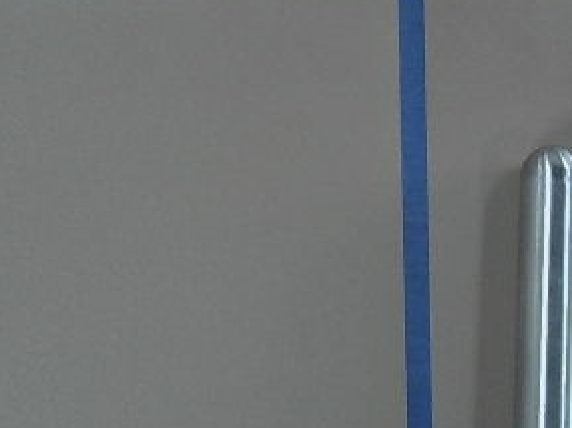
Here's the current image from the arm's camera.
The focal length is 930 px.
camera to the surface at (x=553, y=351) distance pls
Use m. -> 0.336m.
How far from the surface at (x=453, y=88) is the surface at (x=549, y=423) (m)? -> 0.130m.
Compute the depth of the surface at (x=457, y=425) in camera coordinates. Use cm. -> 34.9cm.
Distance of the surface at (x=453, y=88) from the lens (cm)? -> 34.3cm.
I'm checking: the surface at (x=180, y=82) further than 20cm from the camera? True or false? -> True.
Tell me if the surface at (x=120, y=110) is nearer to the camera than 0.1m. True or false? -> False.
